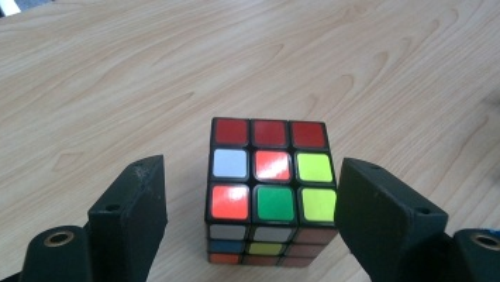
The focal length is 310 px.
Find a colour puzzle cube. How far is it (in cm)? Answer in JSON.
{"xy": [271, 200], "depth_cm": 12.6}
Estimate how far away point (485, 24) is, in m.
0.295
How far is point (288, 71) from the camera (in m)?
0.252
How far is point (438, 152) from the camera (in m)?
0.211
